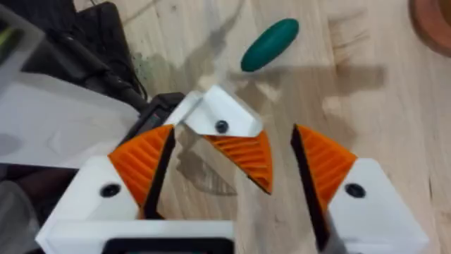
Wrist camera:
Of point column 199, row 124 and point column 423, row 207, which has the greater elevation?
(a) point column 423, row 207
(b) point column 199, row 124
(b)
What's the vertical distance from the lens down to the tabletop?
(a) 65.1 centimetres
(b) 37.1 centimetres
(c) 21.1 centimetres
(b)
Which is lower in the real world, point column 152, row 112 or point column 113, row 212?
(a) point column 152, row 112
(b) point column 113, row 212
(a)
